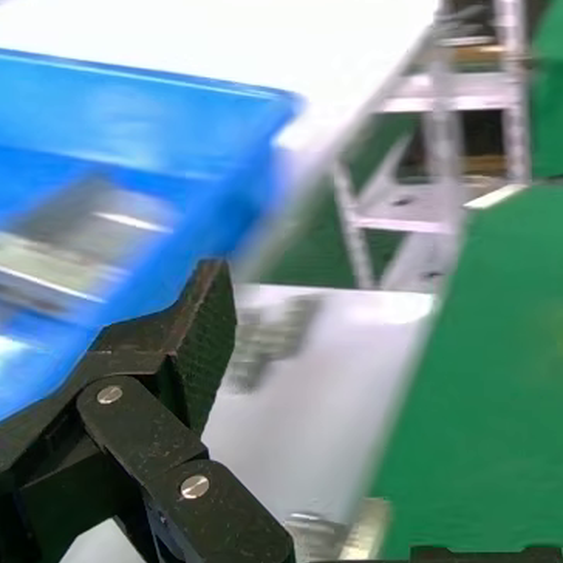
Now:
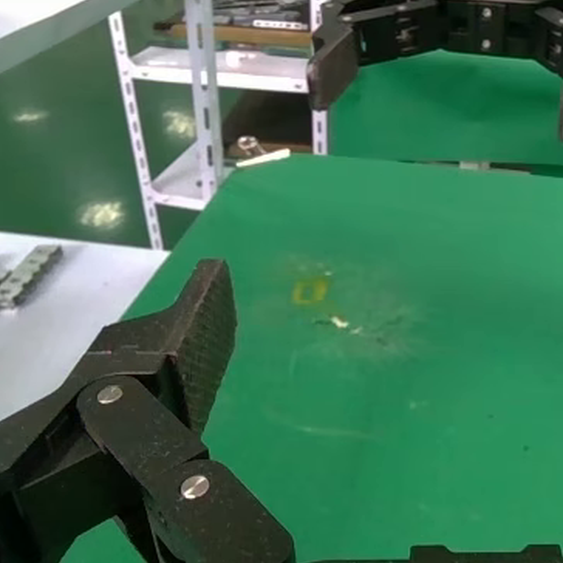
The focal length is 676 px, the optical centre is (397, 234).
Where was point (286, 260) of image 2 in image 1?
[549, 308]
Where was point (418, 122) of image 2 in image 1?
out of view
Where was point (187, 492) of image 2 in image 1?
on the gripper
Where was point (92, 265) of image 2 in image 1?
[346, 313]
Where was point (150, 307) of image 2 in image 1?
[432, 367]
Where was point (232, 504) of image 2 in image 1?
on the gripper
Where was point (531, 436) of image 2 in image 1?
out of view
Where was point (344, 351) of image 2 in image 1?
out of view
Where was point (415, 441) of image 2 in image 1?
out of view
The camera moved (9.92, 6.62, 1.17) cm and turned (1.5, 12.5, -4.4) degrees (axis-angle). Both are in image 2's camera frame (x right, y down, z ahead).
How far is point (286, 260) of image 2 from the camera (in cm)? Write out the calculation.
Same point in image 1: (549, 308)
Lens distortion: small
Without the rotation = (549, 308) rotated by (-1.5, -12.5, 4.4) degrees = (393, 330)
Shift in x = 393 − 286 = 107 px
Pixels from centre = 393 − 397 = -4 px
Depth = (focal length × move right − pixels from centre × move ahead) ÷ shift = (676 × 9.92 − (-4) × 1.17) ÷ 107 = (6705.92 − (-4.68)) ÷ 107 = 6710.6 ÷ 107 = 62.7 cm
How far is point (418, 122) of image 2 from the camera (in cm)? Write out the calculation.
Same point in image 1: out of view, so can't triangulate
Estimated depth ≈ 119.9 cm
